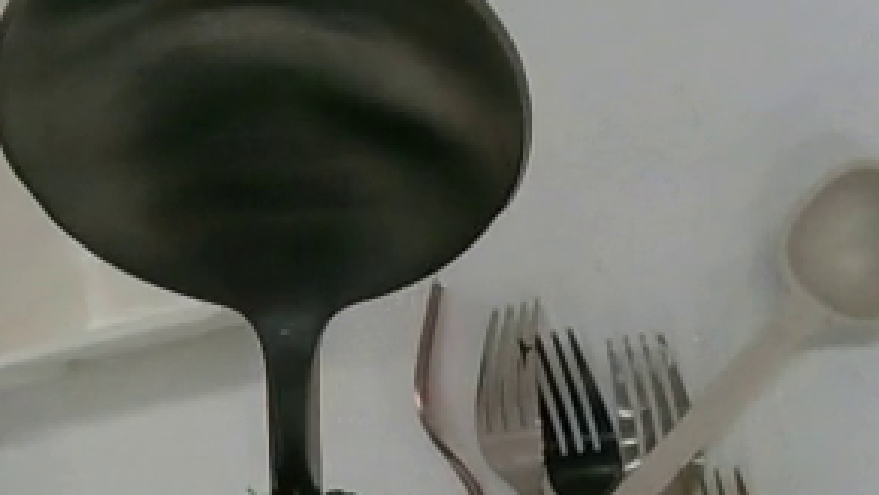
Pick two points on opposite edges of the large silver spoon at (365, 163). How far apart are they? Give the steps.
True span ≈ 4.2 cm
Endpoints: (164, 286), (521, 70)
Span in pixels = √((521 − 164)² + (286 − 70)²) = 417 px
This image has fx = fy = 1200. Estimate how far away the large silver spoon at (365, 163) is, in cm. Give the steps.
Distance = focal length × true span / span in pixels = 1200 × 4.2 / 417 = 12.1 cm
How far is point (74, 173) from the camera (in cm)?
11.8
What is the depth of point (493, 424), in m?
0.42
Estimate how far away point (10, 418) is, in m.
0.54
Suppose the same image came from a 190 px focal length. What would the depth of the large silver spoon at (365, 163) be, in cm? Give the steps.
Distance = focal length × true span / span in pixels = 190 × 4.2 / 417 = 1.9 cm
